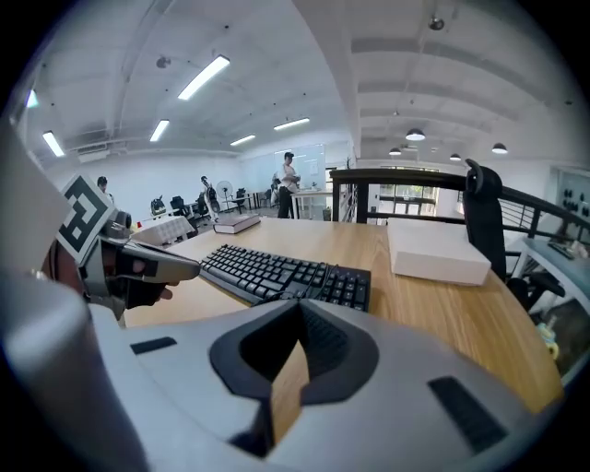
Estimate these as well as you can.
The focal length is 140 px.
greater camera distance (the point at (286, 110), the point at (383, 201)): The point at (383, 201).
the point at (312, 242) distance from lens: 48 centimeters.
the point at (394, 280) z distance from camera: 26 centimeters.
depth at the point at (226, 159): 557 centimeters.
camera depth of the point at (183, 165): 404 centimeters.
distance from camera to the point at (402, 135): 462 centimeters.
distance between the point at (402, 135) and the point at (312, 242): 751 centimeters.
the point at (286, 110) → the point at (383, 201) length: 663 centimeters.
